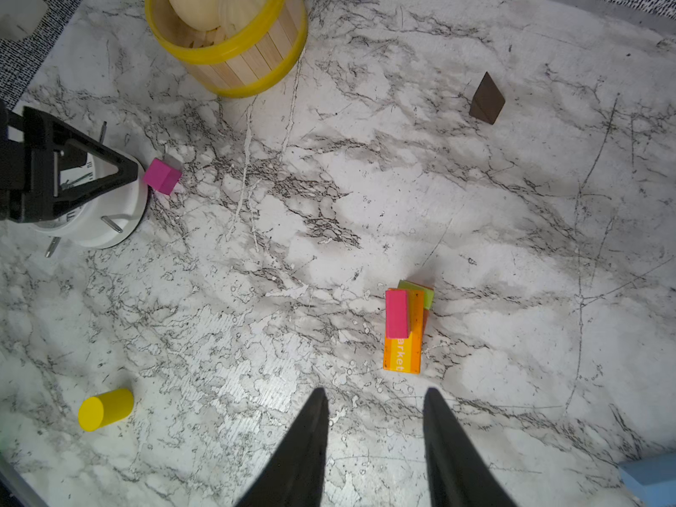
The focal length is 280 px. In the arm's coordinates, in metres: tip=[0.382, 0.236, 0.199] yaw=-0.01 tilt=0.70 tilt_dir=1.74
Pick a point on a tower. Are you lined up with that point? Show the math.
Tower: pixel (403, 324)
Where the gripper would land if lowered straight down: (397, 352)
Gap right in the image ≈ 0.007 m
Gap up in the image ≈ 0.020 m
Image right, in the arm's axes = (cos(yaw), sin(yaw)) = (cos(-0.01), sin(-0.01)) = (1.000, -0.010)
Image up, in the arm's axes = (-sin(yaw), cos(yaw)) = (0.010, 1.000)
Move = gap right × image right + gap up × image up = 0.007 × (1.000, -0.010) + 0.020 × (0.010, 1.000) = (0.007, 0.020) m
Target = tip + move = (0.382, 0.236) + (0.007, 0.020) = (0.389, 0.256) m
Length of the move = √(0.007² + 0.020²) = 0.021 m
Lined up (within 0.02 m)? 0.021 ≥ 0.02, so no
